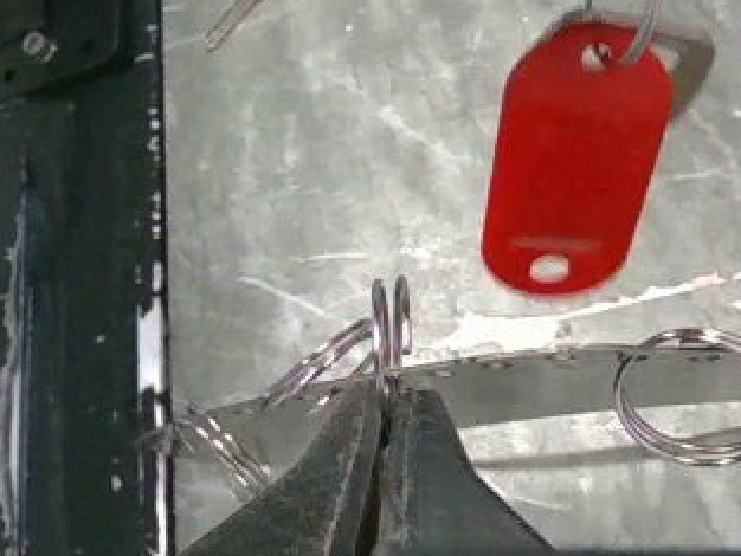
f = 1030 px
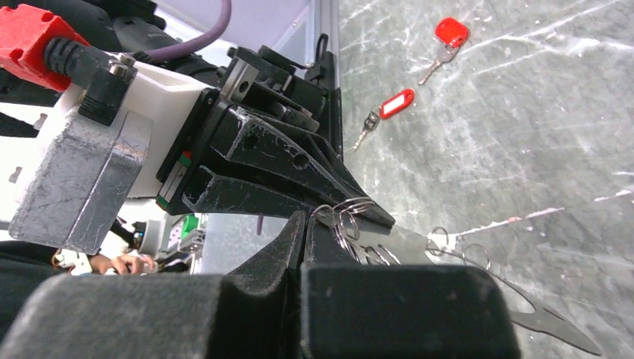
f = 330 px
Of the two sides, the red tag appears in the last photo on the right.
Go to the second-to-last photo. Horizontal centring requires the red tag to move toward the left.
